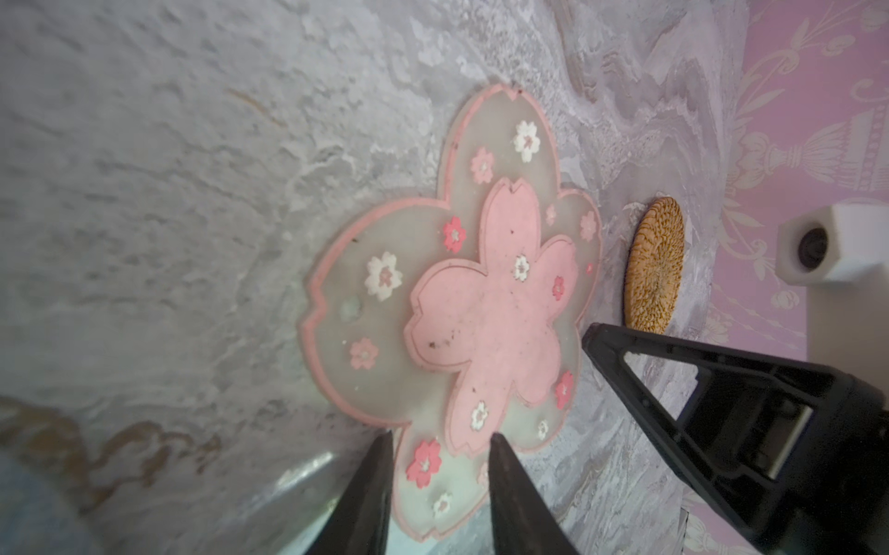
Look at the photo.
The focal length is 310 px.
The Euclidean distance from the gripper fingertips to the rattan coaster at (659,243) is 21.6 cm.
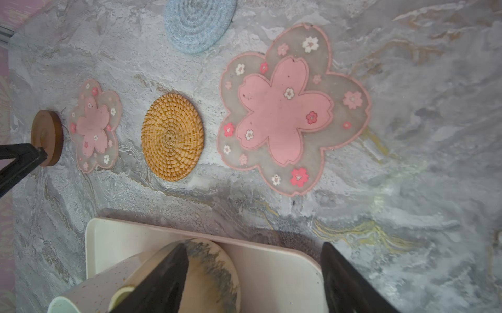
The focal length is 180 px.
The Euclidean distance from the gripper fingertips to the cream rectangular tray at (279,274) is 11.0 cm.
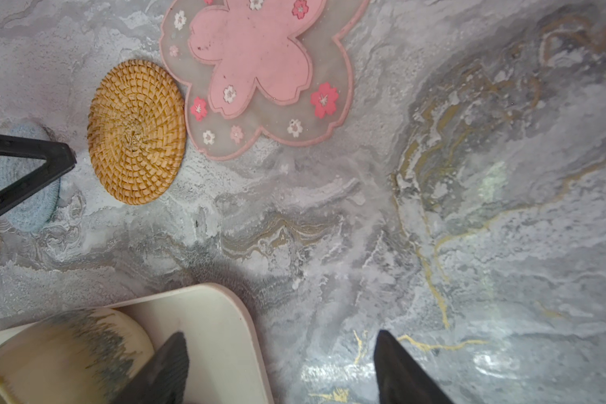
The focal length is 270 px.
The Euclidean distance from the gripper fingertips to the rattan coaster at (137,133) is 19.1 cm.
